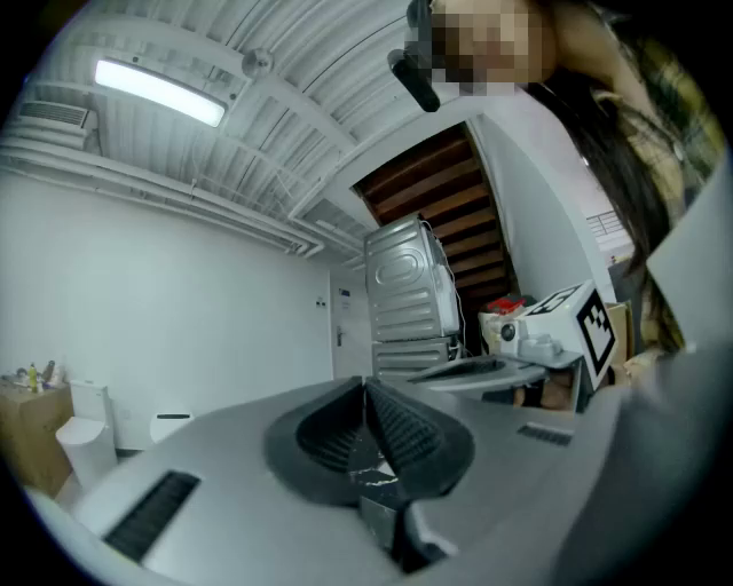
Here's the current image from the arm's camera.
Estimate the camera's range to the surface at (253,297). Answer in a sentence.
From the look of it, the surface at (253,297) is 1.84 m from the camera.
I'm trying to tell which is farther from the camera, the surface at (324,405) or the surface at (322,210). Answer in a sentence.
Comparing the surface at (322,210) and the surface at (324,405), the more distant object is the surface at (322,210).
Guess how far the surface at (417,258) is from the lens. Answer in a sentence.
The surface at (417,258) lies at roughly 1.02 m from the camera.
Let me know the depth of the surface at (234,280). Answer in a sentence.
In this image, the depth of the surface at (234,280) is roughly 1.70 m.
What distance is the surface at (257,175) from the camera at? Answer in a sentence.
Along the camera's viewing axis, the surface at (257,175) is 1.42 m out.
